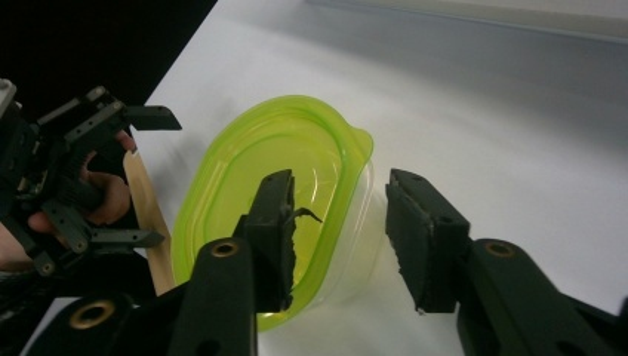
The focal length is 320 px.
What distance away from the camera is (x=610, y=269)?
10.9 centimetres

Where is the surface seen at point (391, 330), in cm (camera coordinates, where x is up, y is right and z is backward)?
(-6.9, 3.6, -14.5)

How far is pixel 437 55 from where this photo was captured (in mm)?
186

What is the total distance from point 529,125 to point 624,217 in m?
0.049

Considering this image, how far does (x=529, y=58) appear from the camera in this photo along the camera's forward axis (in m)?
0.153

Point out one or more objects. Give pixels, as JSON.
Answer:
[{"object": "round green container", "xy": [242, 169]}]

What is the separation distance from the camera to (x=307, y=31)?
0.277 meters

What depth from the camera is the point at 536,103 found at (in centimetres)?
14.4

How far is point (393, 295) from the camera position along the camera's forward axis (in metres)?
0.150

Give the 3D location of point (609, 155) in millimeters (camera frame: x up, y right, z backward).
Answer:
(9, 112, -121)

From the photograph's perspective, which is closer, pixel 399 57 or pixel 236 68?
pixel 399 57

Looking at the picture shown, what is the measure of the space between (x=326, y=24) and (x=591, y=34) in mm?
180

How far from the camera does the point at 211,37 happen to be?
402mm

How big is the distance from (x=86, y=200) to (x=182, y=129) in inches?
4.75

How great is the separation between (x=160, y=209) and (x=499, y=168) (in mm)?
287

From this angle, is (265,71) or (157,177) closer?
(265,71)

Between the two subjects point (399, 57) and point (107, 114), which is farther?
point (107, 114)

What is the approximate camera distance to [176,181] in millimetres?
312
